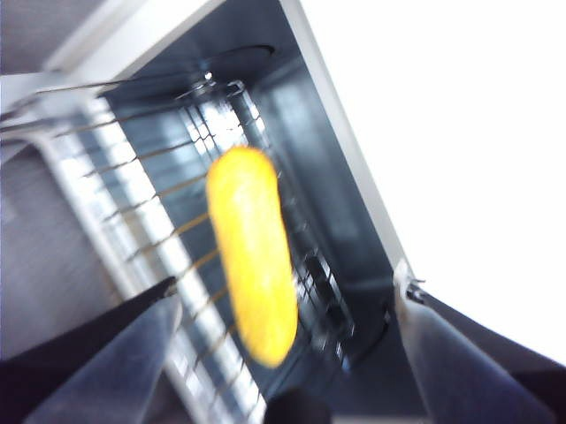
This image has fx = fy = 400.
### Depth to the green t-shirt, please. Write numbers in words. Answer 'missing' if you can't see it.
missing

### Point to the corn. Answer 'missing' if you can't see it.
(252,255)

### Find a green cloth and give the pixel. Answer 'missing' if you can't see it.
missing

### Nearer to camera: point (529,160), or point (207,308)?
Point (529,160).

